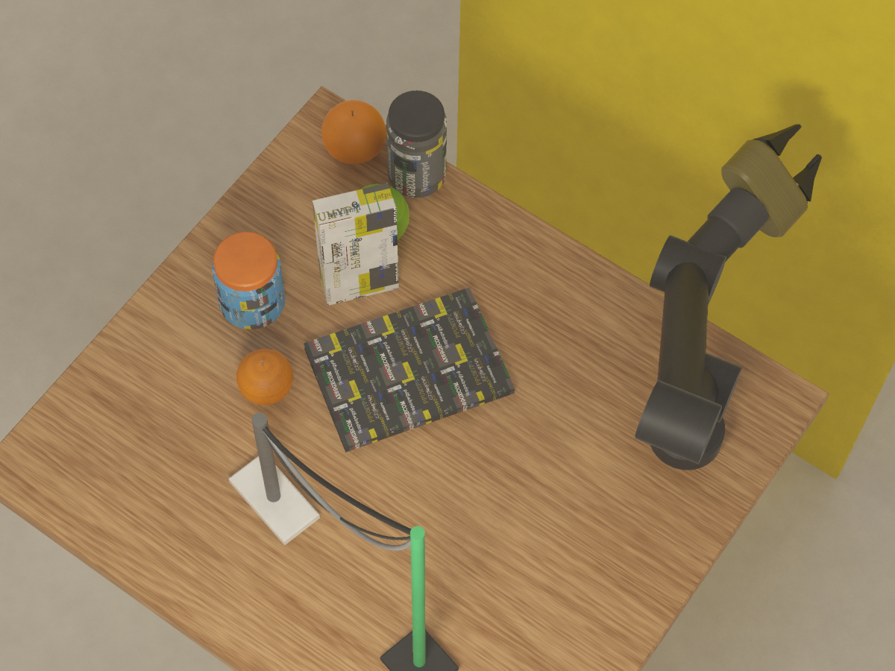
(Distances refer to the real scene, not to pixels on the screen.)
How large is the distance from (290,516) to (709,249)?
590 mm

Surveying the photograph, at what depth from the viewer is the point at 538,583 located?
2187mm

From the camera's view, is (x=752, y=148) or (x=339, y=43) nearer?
(x=752, y=148)

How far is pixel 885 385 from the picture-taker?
3302 mm

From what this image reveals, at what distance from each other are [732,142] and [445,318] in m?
0.566

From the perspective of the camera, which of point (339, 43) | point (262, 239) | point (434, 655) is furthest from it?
point (339, 43)

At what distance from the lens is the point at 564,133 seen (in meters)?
2.901

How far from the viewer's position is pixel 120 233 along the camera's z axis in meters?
3.428

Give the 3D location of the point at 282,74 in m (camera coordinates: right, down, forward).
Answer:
(-0.312, -0.493, 3.591)

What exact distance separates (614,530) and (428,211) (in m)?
0.485

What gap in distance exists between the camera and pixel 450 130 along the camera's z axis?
139.23 inches

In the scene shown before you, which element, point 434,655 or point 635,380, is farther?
point 635,380

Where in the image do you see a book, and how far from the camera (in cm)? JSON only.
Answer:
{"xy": [408, 369], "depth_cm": 229.6}

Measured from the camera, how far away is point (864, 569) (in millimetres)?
3145

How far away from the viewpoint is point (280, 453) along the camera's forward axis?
2043 millimetres

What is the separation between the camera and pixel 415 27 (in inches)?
143.43

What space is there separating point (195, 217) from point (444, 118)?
121.9 cm

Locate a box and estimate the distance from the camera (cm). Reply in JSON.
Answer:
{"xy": [356, 243], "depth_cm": 223.7}

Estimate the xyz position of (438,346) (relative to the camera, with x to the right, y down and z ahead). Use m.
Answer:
(-0.011, 0.013, 2.311)
